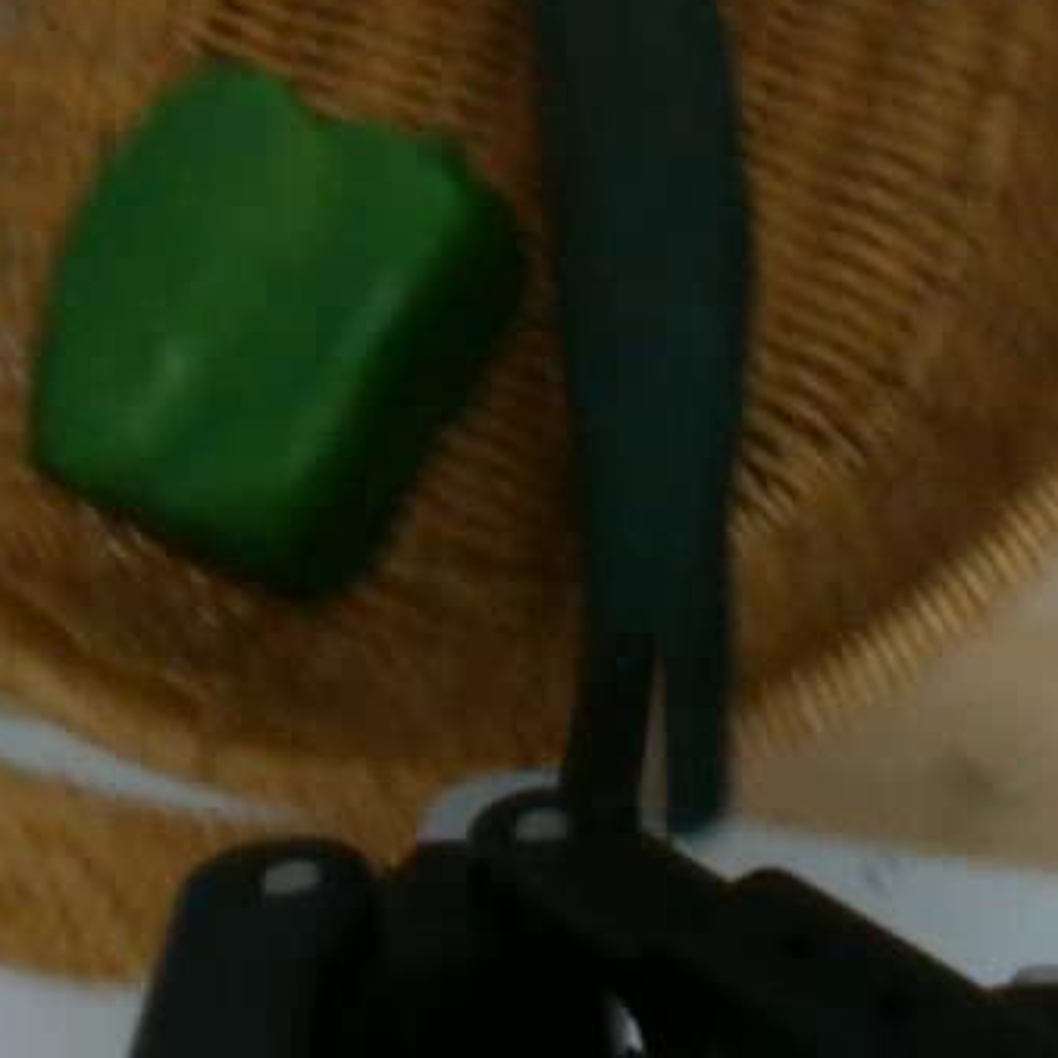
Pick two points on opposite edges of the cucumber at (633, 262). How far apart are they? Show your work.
Actual size ≈ 3.2 cm
Opposite edges: (556, 271), (749, 251)
Apparent size = √((749 − 556)² + (271 − 251)²) = 194 px
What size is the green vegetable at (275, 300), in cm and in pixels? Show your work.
Actual size ≈ 7.6 cm
Opposite edges: (153, 529), (368, 126)
Apparent size = √((368 − 153)² + (529 − 126)²) = 457 px
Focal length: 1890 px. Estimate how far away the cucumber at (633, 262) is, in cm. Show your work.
Depth = focal length × actual size ÷ apparent size = 1890 × 3.2 ÷ 194 = 31.2 cm
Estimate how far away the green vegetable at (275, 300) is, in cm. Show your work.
Depth = focal length × actual size ÷ apparent size = 1890 × 7.6 ÷ 457 = 31.4 cm
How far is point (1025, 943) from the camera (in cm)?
32.6
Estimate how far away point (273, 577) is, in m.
0.325
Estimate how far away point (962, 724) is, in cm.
33.8
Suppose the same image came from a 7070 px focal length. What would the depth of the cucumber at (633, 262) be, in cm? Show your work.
Depth = focal length × actual size ÷ apparent size = 7070 × 3.2 ÷ 194 = 116.6 cm
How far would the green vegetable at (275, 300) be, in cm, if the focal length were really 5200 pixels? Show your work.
Depth = focal length × actual size ÷ apparent size = 5200 × 7.6 ÷ 457 = 86.5 cm
